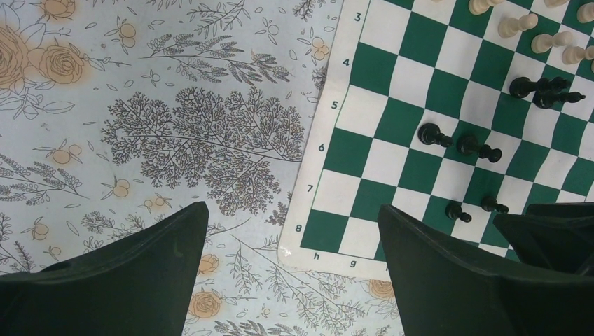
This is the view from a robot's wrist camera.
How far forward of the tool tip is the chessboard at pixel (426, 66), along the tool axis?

15.6 cm

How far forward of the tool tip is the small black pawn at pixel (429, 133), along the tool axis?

11.5 cm

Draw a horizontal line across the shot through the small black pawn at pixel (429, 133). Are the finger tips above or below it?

below

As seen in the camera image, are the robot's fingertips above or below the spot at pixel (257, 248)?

above

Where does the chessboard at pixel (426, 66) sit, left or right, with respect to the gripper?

right

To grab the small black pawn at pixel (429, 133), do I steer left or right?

right

